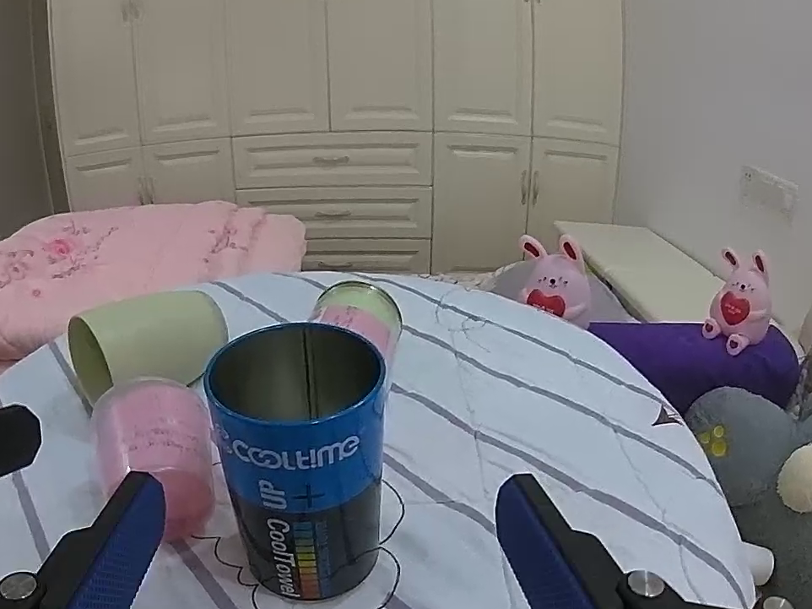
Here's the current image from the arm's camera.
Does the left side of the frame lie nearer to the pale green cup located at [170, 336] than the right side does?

Yes.

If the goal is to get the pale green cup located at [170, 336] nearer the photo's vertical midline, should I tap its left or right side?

Left.

